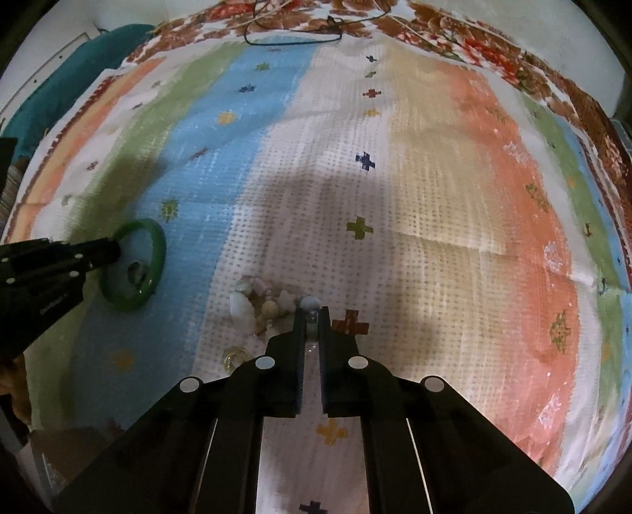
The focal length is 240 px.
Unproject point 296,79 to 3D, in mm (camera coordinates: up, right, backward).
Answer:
(205, -22, -224)

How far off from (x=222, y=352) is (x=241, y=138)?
16.4 centimetres

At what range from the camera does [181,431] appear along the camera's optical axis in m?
0.042

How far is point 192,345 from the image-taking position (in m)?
0.123

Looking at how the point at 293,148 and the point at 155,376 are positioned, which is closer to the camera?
the point at 155,376

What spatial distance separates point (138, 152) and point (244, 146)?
135 mm

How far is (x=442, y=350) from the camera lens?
0.387ft

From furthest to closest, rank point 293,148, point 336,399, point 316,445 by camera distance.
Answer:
point 293,148
point 316,445
point 336,399

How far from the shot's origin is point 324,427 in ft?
0.341

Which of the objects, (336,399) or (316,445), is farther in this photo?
(316,445)

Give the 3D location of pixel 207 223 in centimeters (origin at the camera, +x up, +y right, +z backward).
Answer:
(2.3, -7.3, -15.2)

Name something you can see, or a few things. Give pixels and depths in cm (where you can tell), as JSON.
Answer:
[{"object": "pale beads", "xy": [252, 304], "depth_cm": 12.8}, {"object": "cloth", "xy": [454, 205], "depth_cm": 15.4}, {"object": "green bangle", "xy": [155, 253]}, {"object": "gold ring", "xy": [234, 356]}]

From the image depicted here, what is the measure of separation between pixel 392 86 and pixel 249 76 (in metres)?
0.173

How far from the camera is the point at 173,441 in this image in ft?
0.127

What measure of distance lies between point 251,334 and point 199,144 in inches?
6.82

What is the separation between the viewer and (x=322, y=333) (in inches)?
3.73

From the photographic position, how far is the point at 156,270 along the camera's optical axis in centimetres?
13.9

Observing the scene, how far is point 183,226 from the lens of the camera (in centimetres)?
15.2
